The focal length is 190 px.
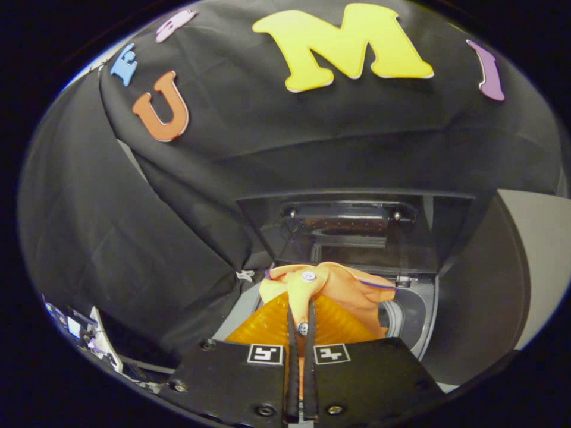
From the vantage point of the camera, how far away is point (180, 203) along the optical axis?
0.871m

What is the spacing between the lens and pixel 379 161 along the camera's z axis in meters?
0.496

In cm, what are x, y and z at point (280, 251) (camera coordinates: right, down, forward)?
(-1.1, 8.9, 38.7)

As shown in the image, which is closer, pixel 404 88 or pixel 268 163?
pixel 404 88

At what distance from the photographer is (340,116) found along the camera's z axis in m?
0.412

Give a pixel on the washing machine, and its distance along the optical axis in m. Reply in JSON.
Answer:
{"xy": [414, 312], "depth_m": 0.266}

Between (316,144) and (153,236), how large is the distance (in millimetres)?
884

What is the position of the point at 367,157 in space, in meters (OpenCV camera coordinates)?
(0.232, -0.190, 0.494)

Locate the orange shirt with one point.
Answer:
(328, 285)

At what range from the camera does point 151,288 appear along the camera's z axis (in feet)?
2.561

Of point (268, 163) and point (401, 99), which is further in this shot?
point (268, 163)

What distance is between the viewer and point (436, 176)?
18.44 inches

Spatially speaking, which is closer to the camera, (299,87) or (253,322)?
(253,322)

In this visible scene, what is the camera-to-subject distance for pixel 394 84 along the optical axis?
0.944ft

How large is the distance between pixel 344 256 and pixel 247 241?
0.871 metres

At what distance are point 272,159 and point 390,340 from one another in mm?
594

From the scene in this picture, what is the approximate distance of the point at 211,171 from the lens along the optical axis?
0.682m

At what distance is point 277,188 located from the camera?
68.5 cm

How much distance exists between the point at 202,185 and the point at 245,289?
0.877 metres
